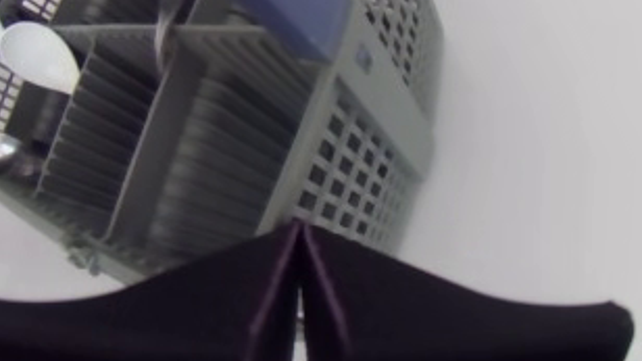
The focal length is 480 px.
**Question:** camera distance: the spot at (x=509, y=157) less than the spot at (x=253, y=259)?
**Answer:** No

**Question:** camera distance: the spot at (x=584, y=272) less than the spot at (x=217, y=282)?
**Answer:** No

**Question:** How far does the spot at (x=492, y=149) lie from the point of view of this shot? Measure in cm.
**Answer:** 20.5 centimetres, roughly.

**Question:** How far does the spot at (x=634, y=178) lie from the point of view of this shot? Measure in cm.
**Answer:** I'd estimate 17.4 centimetres.

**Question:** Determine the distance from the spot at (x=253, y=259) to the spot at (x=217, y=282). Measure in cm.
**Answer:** Roughly 1.2 centimetres.

